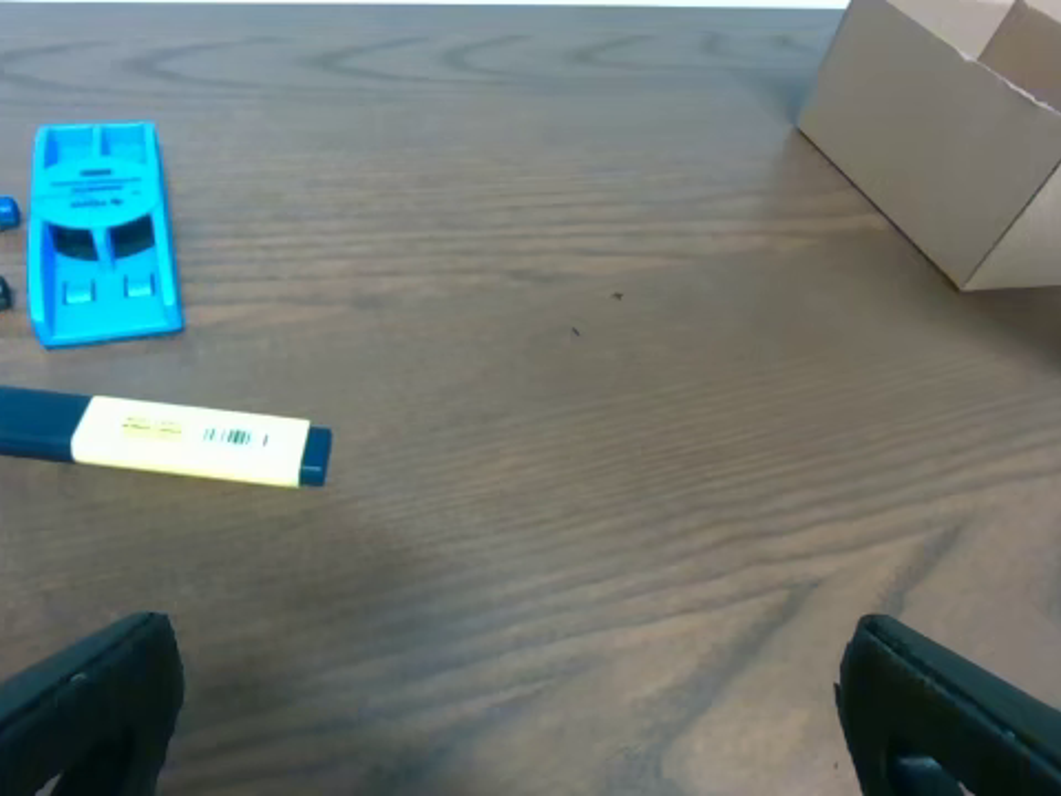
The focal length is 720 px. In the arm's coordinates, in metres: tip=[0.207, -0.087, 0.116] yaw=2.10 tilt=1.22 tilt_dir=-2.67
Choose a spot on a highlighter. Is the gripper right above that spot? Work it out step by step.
Highlighter: at (36, 423)
Spot straight below the gripper: below the picture
Gap right in the picture ≈ -0.140 m
Gap up in the picture ≈ 0.114 m
Picture right, in the arm's axes = (cos(yaw), sin(yaw)) = (cos(2.10), sin(2.10)) = (-0.505, 0.863)
Picture up, in the arm's axes = (-sin(yaw), cos(yaw)) = (-0.863, -0.505)
Move = gap right * picture right + gap up * picture up = -0.140 * (-0.505, 0.863) + 0.114 * (-0.863, -0.505) = (-0.028, -0.178) m
Target = tip + move = (0.207, -0.087) + (-0.028, -0.178) = (0.179, -0.265) m
Length of the move = sqrt((-0.028)^2 + (-0.178)^2) = 0.180 m
Lined up (within 0.02 m)? 0.180 >= 0.02, so no
